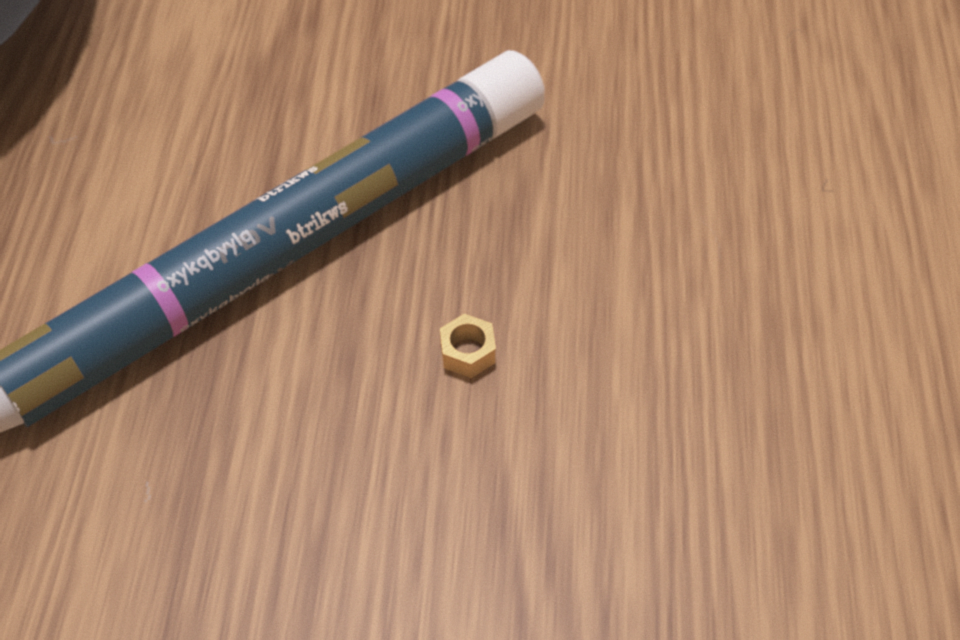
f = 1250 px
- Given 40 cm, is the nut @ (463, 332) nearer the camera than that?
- yes
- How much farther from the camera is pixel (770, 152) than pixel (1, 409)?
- 4.8 cm
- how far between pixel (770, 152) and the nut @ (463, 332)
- 7.9 cm
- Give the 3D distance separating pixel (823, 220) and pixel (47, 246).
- 15.4 cm
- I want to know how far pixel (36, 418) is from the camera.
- 21.7 cm
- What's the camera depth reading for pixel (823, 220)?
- 25.0 cm
